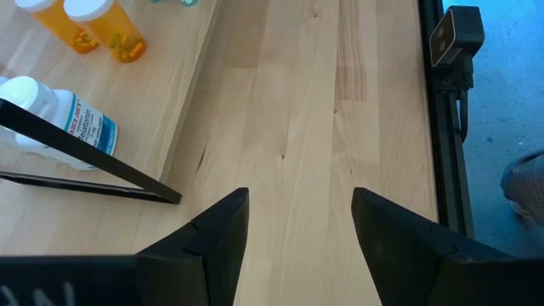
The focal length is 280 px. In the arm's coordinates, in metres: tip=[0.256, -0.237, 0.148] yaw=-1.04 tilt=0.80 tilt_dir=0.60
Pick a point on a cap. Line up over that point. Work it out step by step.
Cap: pixel (23, 90)
Going straight down, the gripper lands at: (298, 251)
Offset right in the image ~ -0.189 m
Offset up in the image ~ 0.095 m
Image right, in the arm's axes = (cos(yaw), sin(yaw)) = (cos(-1.04), sin(-1.04)) = (0.506, -0.862)
Image up, in the arm's axes = (-sin(yaw), cos(yaw)) = (0.862, 0.506)
Move = offset right * image right + offset up * image up = -0.189 * (0.506, -0.862) + 0.095 * (0.862, 0.506) = (-0.014, 0.211) m
Goal = tip + move = (0.256, -0.237) + (-0.014, 0.211) = (0.242, -0.026) m
Distance to move = sqrt((-0.014)**2 + 0.211**2) = 0.211 m
Lined up before moving (within 0.02 m)? 0.211 >= 0.02, so no
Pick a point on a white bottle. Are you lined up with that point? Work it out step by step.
White bottle: pixel (55, 104)
Going straight down, the gripper lands at: (298, 251)
Offset right in the image ~ -0.177 m
Offset up in the image ~ 0.092 m
Image right, in the arm's axes = (cos(yaw), sin(yaw)) = (cos(-1.04), sin(-1.04)) = (0.506, -0.862)
Image up, in the arm's axes = (-sin(yaw), cos(yaw)) = (0.862, 0.506)
Move = offset right * image right + offset up * image up = -0.177 * (0.506, -0.862) + 0.092 * (0.862, 0.506) = (-0.010, 0.199) m
Goal = tip + move = (0.256, -0.237) + (-0.010, 0.199) = (0.246, -0.038) m
Distance to move = sqrt((-0.010)**2 + 0.199**2) = 0.199 m
Lined up (within 0.02 m)? 0.199 >= 0.02, so no
